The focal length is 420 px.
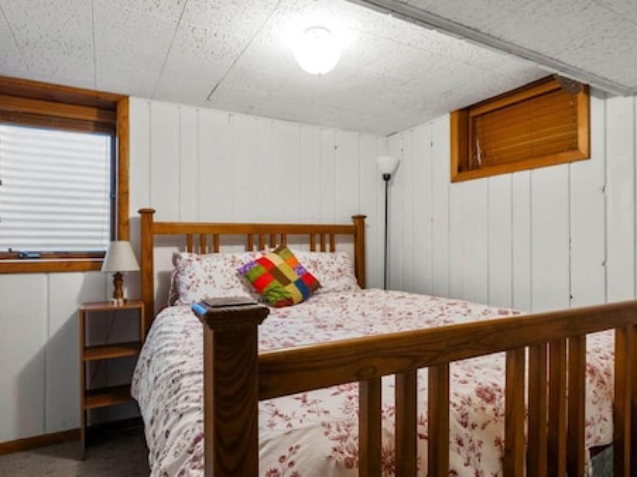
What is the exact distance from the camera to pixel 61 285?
265cm

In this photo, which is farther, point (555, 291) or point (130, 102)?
point (130, 102)

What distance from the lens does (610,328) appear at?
1172mm

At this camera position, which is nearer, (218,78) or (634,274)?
(634,274)

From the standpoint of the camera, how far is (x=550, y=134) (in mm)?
2424

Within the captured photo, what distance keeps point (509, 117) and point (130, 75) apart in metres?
2.30

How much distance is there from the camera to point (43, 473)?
228 cm

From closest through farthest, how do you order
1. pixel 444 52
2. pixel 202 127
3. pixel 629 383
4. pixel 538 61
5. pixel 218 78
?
pixel 629 383 < pixel 538 61 < pixel 444 52 < pixel 218 78 < pixel 202 127

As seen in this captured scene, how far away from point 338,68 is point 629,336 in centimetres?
181

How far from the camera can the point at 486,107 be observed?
2.77 metres

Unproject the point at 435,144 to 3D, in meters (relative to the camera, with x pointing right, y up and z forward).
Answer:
(0.88, 0.70, 3.14)

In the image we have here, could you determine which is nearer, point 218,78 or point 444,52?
point 444,52

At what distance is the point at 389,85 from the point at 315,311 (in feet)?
4.57

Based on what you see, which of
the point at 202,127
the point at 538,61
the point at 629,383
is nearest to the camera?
the point at 629,383

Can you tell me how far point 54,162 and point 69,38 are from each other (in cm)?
107

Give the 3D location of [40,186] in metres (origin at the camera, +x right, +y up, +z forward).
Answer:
(-1.75, 0.32, 2.80)

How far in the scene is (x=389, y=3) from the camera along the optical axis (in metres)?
1.35

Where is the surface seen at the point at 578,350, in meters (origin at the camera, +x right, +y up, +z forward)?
(0.71, -0.31, 1.12)

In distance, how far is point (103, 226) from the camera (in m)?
2.94

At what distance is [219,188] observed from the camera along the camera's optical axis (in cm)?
306

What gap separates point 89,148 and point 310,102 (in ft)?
4.91

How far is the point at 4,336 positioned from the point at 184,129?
164cm

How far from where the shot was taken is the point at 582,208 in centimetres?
219
